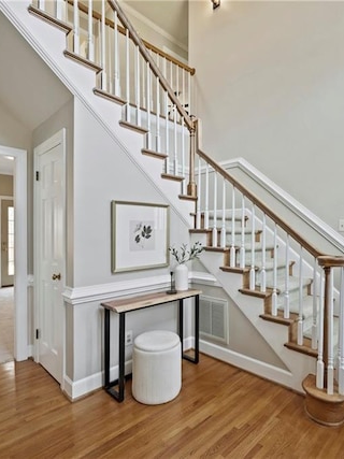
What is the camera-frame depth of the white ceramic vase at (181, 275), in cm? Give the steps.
Edges: (181, 264), (181, 291)
True size across the line of sight: about 26.6 cm
Size in pixels = 291 - 264 = 27 px
Focal length: about 280 px
Distance from the camera = focal length * true size / size in pixels = 280 * 26.6 / 27 = 275.9 cm
